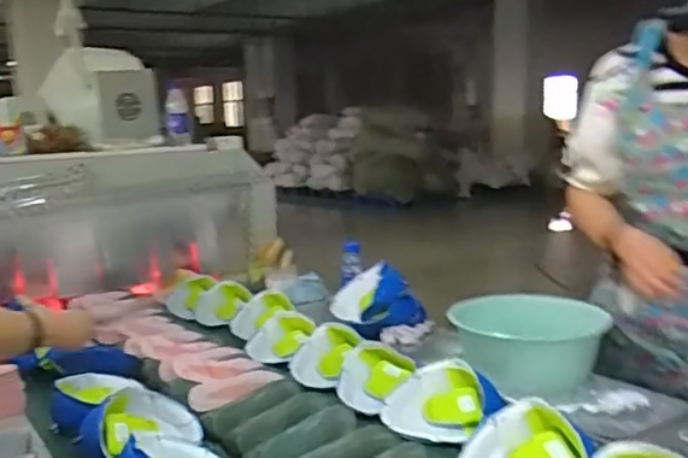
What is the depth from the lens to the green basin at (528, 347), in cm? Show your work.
Edge pixels: (447, 318), (611, 323)
True span across the line of sight ≈ 35.2 cm
Span in pixels = sqrt((611 - 447)^2 + (323 - 318)^2) = 164 px
Focal length ≈ 700 px
Distance from the camera = focal length * true span / span in pixels = 700 * 35.2 / 164 = 150.2 cm
